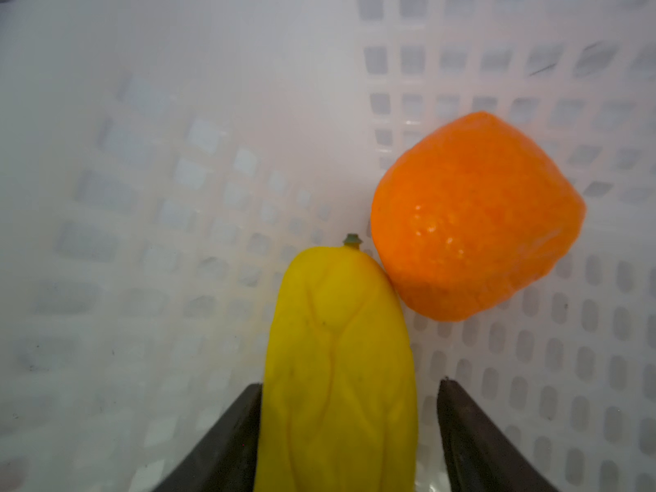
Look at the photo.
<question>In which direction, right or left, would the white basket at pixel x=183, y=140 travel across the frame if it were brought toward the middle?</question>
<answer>right</answer>
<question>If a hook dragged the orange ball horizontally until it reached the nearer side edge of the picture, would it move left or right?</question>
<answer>right</answer>
